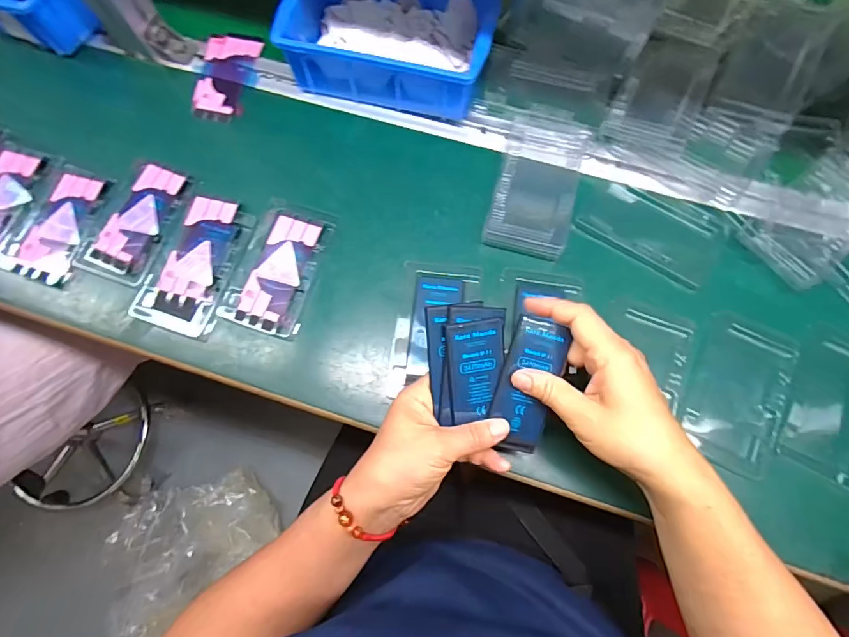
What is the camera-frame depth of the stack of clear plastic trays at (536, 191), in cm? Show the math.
Edge pixels: (551, 123), (520, 253)
True size parallel to the image plane ≈ 12.7 cm
Apparent size = √((551 − 520)² + (253 − 123)²) = 134 px
Focal length ≈ 450 px
Distance from the camera = focal length × true size ÷ apparent size = 450 × 12.7 ÷ 134 = 42.6 cm
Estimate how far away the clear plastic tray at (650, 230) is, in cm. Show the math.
Edge pixels: (581, 200), (711, 270)
True size parallel to the image plane ≈ 13.8 cm
Apparent size = √((711 − 581)² + (270 − 200)²) = 148 px
Distance from the camera = focal length × true size ÷ apparent size = 450 × 13.8 ÷ 148 = 42.0 cm
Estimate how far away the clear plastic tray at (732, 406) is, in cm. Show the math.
Edge pixels: (761, 325), (715, 464)
True size parallel to the image plane ≈ 12.5 cm
Apparent size = √((761 − 715)² + (464 − 325)²) = 146 px
Distance from the camera = focal length × true size ÷ apparent size = 450 × 12.5 ÷ 146 = 38.5 cm
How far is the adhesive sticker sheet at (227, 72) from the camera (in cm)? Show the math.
Edge pixels: (237, 35), (215, 118)
True size parallel to the image plane ≈ 9.4 cm
Apparent size = √((237 − 215)² + (118 − 35)²) = 86 px
Distance from the camera = focal length × true size ÷ apparent size = 450 × 9.4 ÷ 86 = 49.2 cm
